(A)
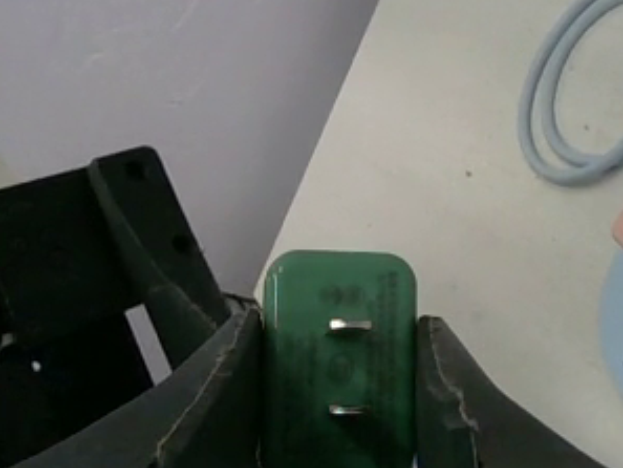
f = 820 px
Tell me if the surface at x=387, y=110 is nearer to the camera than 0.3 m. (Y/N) N
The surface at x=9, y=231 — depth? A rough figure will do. 0.26 m
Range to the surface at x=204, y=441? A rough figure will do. 0.09 m
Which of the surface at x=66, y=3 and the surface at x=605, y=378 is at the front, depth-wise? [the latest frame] The surface at x=605, y=378
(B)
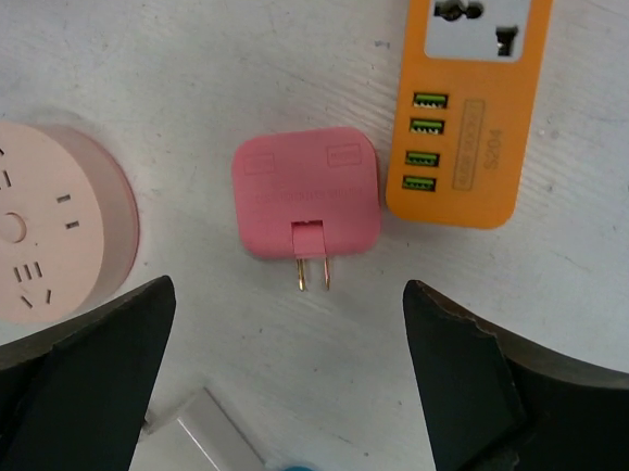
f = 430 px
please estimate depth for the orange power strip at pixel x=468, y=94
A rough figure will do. 0.16 m
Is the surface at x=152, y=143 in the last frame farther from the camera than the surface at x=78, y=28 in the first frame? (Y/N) N
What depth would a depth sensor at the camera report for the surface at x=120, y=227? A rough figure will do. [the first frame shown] 0.26 m
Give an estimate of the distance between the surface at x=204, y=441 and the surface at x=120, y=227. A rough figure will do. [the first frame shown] 0.18 m
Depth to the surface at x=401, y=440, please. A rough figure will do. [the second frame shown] 0.22 m
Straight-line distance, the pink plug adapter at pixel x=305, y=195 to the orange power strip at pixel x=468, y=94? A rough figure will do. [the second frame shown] 0.08 m
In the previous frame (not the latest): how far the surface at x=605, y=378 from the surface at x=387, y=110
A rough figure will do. 0.34 m
